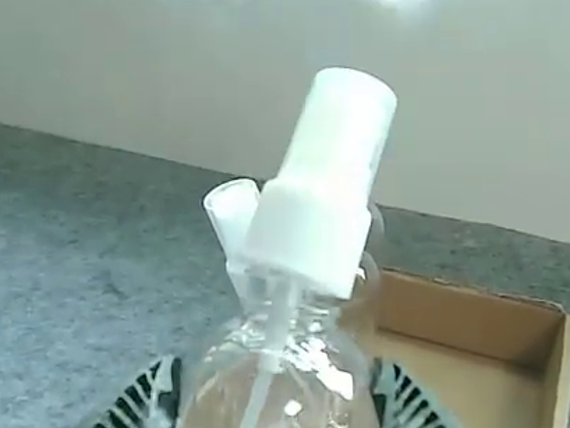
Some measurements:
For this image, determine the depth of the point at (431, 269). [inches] 16.6
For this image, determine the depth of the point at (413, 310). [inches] 13.7
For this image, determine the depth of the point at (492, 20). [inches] 16.4
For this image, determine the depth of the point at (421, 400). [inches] 4.0
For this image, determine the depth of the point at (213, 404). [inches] 4.2
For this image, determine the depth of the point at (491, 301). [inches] 12.8
